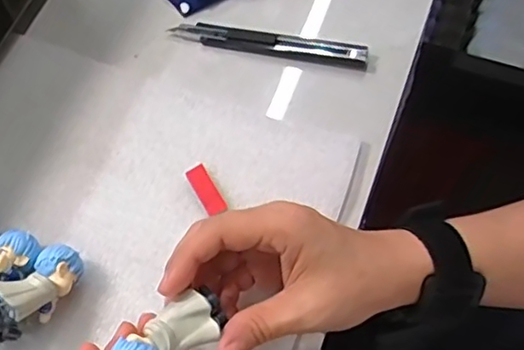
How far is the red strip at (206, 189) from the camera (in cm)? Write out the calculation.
Opposite edges: (192, 166), (220, 213)
Actual size across the line of sight ≈ 3.4 cm
Apparent size = √((220 - 192)² + (213 - 166)²) = 55 px
Focal length ≈ 590 px
Distance = focal length · actual size / apparent size = 590 · 3.4 / 55 = 36.5 cm
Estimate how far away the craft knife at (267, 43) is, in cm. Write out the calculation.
Opposite edges: (167, 30), (368, 58)
Actual size across the line of sight ≈ 14.3 cm
Apparent size = √((368 - 167)² + (58 - 30)²) = 203 px
Distance = focal length · actual size / apparent size = 590 · 14.3 / 203 = 41.6 cm
